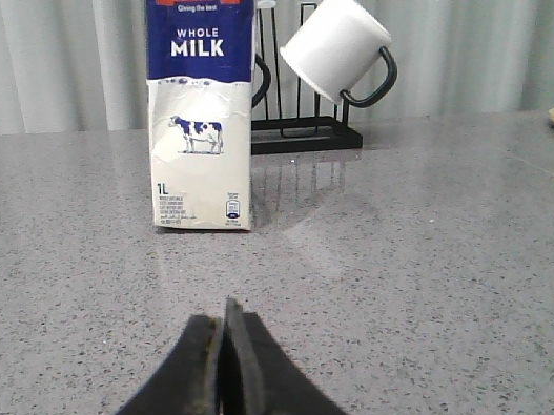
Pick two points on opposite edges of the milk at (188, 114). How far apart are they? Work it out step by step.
Actual size ≈ 7.1 cm
Endpoints: (148, 114), (249, 114)
Size in the image = 249 − 148 = 101 px
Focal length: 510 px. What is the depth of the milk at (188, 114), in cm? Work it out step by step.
Distance from the camera = focal length × actual size ÷ size in the image = 510 × 7.1 ÷ 101 = 35.9 cm
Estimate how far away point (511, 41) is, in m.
0.748
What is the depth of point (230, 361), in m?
0.105
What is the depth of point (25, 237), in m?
0.401
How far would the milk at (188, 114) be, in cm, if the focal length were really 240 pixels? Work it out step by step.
Distance from the camera = focal length × actual size ÷ size in the image = 240 × 7.1 ÷ 101 = 16.9 cm
